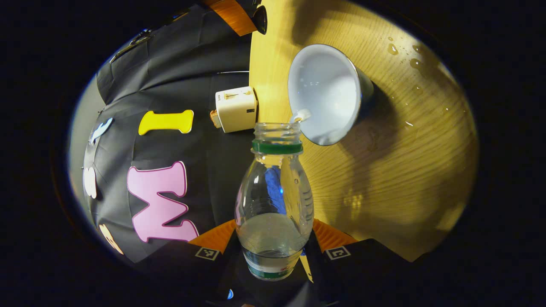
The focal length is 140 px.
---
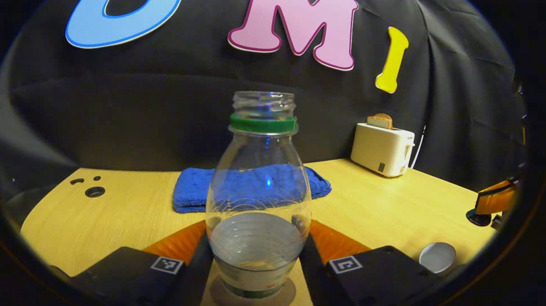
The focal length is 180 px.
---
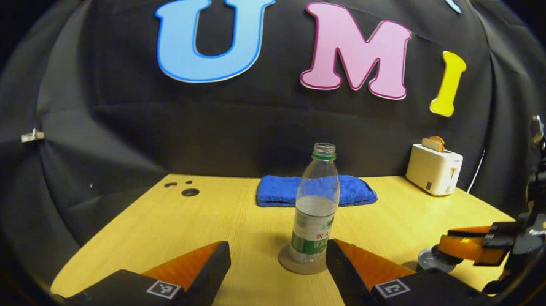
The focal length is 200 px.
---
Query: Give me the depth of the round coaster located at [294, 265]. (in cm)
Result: Around 21.7cm.
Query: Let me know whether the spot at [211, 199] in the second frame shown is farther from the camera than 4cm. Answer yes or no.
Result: Yes
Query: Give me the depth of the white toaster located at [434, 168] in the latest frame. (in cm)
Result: It's about 37.5cm away.
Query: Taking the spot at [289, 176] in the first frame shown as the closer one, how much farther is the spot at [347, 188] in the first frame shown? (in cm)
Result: The spot at [347, 188] in the first frame shown is farther by 6.1cm.
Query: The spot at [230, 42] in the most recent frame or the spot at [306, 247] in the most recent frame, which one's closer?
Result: It's the spot at [306, 247] in the most recent frame.
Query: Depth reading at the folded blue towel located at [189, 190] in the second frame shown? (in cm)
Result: Estimated at 28.2cm.
